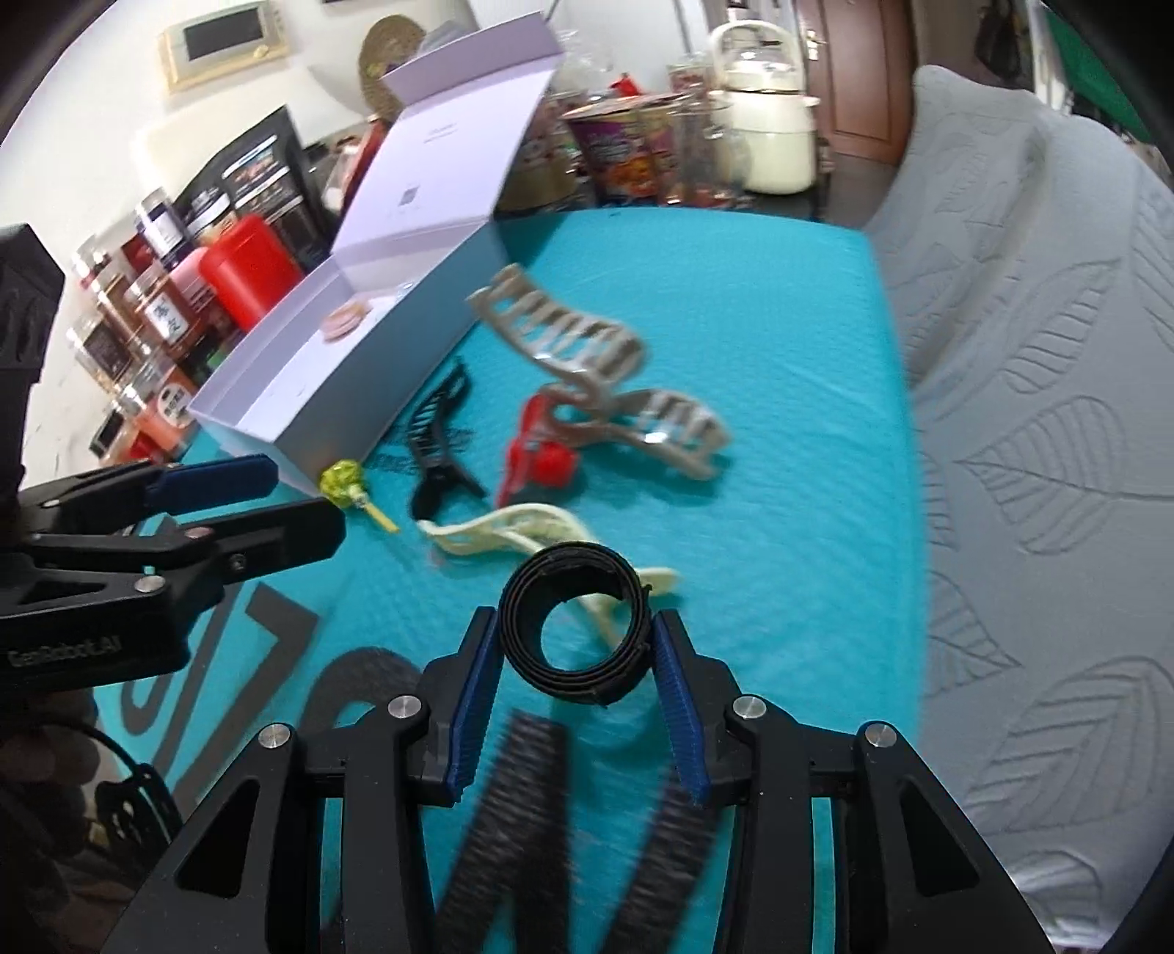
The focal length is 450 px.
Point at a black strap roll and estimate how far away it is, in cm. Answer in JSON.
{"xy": [564, 571], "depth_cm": 11.9}
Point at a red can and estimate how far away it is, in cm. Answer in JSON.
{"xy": [246, 266], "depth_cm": 35.3}
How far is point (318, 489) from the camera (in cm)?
22.8
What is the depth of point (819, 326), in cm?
21.1
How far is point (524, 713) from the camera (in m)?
0.15
